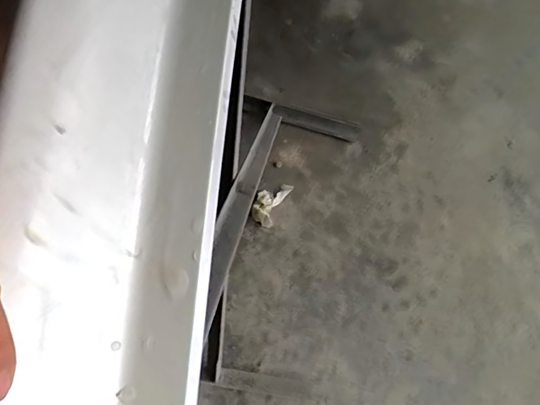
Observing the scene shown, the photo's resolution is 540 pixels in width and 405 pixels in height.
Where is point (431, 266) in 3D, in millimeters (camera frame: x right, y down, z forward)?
(510, 202, 1290)

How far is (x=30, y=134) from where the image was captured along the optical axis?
0.175 meters

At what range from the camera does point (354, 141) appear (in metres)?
1.388

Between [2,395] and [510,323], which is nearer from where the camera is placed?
[2,395]

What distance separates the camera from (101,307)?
7.76 inches

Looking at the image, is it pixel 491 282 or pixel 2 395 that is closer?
pixel 2 395

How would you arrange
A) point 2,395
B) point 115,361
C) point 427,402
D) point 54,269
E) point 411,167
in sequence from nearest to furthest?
point 2,395
point 54,269
point 115,361
point 427,402
point 411,167

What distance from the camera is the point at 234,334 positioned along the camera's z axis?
1.239m

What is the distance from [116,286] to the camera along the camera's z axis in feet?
0.670

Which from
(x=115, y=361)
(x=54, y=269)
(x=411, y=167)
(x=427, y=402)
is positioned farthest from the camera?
(x=411, y=167)

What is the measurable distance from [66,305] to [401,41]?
142.8 cm

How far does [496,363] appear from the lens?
48.44 inches

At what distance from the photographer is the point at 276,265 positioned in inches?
51.73

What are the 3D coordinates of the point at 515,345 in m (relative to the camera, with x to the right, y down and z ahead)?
(0.748, 0.436, 1.238)

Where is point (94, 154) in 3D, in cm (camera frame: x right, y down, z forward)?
(-8.4, -2.3, 19.5)

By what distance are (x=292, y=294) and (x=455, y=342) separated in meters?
0.520

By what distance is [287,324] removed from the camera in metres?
1.268

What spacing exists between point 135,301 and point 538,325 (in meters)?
1.394

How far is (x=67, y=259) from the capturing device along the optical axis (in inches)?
7.25

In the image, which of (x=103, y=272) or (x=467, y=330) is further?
(x=467, y=330)

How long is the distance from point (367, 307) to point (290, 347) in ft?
0.885

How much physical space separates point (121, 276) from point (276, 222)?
45.72 inches

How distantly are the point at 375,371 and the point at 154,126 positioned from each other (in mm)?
1204
